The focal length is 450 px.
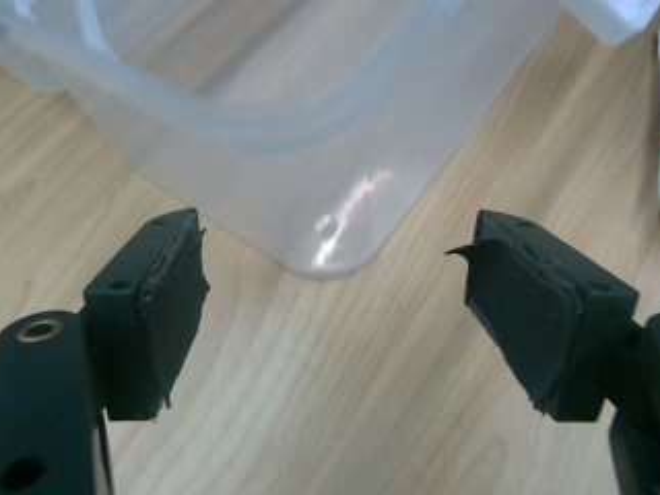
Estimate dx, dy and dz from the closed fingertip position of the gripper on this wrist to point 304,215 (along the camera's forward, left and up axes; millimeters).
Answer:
(108, 16, 18)

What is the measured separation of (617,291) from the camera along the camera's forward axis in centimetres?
7.3

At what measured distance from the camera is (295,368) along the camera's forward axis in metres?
0.183

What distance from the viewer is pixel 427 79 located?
0.835 feet

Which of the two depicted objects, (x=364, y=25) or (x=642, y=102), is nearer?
(x=642, y=102)

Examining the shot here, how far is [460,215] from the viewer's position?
207 mm

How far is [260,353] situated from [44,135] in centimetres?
22.8

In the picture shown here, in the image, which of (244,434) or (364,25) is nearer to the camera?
(244,434)

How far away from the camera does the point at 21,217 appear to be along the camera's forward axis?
25.4 centimetres

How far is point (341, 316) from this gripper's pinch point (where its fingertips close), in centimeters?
8.4

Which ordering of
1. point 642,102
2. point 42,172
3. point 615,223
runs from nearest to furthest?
point 615,223 → point 642,102 → point 42,172

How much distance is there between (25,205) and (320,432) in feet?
0.731

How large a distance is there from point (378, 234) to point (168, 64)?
202 mm

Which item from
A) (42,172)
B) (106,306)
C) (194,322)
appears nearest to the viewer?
(106,306)

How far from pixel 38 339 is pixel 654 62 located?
289mm

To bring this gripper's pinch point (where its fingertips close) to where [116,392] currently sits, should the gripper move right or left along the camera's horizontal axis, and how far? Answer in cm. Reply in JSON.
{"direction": "left", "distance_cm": 4.0}

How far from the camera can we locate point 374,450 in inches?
6.44

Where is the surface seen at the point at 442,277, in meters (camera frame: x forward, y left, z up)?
(0.194, -0.047, -0.013)

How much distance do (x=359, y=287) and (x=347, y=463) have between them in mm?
70

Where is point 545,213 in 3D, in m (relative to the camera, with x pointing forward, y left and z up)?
(0.201, -0.094, 0.015)

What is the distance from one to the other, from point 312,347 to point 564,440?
0.313 feet

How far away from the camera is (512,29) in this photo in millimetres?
265

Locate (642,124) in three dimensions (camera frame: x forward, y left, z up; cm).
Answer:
(21.7, -14.5, 5.7)

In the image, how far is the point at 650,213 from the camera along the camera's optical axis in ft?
0.635

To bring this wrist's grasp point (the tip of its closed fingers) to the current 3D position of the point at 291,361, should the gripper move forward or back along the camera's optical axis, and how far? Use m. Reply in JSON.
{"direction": "forward", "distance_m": 0.073}

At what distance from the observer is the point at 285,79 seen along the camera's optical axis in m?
0.273

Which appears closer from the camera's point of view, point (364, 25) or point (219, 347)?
point (219, 347)
